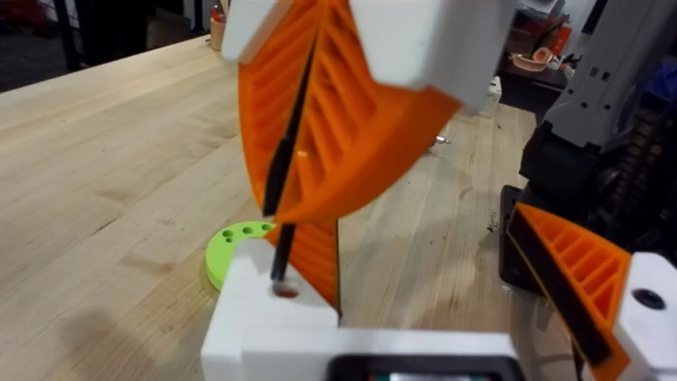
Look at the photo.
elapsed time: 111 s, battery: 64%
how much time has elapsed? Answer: 111 seconds have elapsed.
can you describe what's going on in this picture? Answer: a close-up view shows orange ribbed gripper fingers with white parts over a light wooden surface. a thin black rod-like piece is right by the fingers, and a round lime green object with holes in it sits partly hidden behind. there's dark equipment on the right and some clutter in the background.
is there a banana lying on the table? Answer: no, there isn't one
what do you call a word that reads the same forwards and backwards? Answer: a palindrome
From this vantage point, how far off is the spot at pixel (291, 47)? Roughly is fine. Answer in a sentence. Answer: That's 15 centimetres.
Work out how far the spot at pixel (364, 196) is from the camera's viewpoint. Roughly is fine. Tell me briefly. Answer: Somewhere near 13 centimetres.
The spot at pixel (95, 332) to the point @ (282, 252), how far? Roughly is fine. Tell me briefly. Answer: Somewhere around 26 centimetres.
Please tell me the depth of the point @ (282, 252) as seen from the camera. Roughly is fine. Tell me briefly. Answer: Roughly 11 centimetres from the viewpoint.
